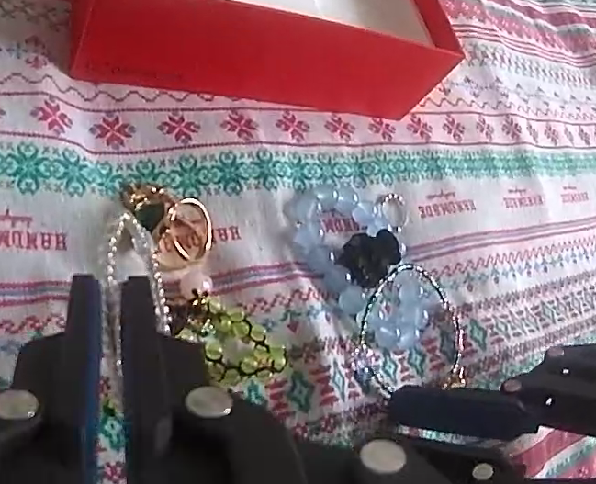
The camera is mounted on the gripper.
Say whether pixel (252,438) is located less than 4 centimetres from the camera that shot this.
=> no
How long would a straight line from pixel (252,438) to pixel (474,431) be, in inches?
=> roughly 6.2 inches
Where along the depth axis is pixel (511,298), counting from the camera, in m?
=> roughly 0.292 metres
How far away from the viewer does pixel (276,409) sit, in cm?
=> roughly 20.1 centimetres
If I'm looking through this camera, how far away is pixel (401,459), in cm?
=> roughly 7.8 centimetres
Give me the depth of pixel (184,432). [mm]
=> roughly 78 millimetres
